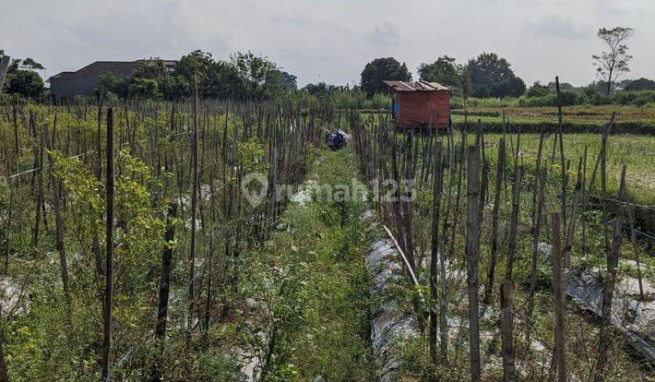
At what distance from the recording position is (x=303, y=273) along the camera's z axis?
4.07 meters

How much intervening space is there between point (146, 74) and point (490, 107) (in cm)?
1840

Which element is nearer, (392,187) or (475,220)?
(475,220)

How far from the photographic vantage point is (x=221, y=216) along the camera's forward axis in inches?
238

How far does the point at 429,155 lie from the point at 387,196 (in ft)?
6.58

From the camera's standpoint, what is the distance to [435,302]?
3713mm

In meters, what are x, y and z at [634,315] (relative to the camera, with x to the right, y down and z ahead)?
(2.58, 1.04, 4.86)

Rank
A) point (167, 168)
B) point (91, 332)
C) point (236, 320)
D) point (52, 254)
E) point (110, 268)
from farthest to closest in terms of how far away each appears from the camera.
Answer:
point (167, 168), point (52, 254), point (236, 320), point (91, 332), point (110, 268)

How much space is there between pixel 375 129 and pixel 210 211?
6.32 m

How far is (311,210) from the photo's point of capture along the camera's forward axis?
8.95 meters

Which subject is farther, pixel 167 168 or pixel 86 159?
pixel 167 168

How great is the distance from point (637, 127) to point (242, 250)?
61.3ft

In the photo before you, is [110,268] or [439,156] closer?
[110,268]

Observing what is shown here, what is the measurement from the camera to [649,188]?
9.32 metres

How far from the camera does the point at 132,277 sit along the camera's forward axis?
3989mm

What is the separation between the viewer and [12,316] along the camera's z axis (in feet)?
11.4

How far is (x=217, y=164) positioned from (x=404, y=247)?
16.5ft

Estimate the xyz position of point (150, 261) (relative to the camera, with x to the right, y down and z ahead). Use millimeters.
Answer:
(-1154, 461, 3790)

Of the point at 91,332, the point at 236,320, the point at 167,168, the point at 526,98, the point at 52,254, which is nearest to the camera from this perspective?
the point at 91,332

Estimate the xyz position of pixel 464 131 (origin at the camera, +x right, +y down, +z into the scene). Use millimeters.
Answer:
(1592, -691, 6731)

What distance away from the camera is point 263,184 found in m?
7.34

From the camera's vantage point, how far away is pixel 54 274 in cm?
447

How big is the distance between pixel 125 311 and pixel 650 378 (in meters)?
3.59
